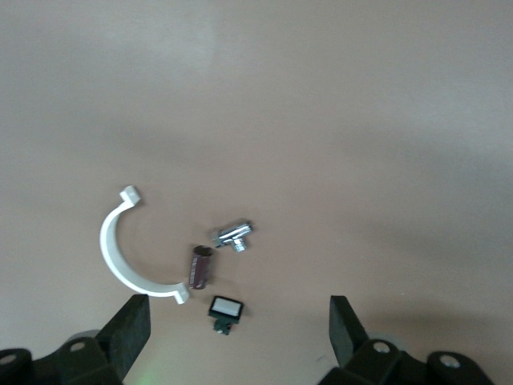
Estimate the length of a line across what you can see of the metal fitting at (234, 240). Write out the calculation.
Actual span ≈ 3.8 cm
Opposite edges: (230, 228), (238, 252)
Apparent span = sqrt((238 - 230)^2 + (252 - 228)^2) = 25 px
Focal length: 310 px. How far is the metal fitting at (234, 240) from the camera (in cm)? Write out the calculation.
Depth = focal length * actual span / apparent span = 310 * 3.8 / 25 = 47.1 cm
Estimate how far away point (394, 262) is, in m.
0.439
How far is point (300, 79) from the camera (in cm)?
38.3
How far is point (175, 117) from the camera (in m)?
0.420
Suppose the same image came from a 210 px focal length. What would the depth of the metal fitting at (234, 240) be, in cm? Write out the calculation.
Depth = focal length * actual span / apparent span = 210 * 3.8 / 25 = 31.9 cm
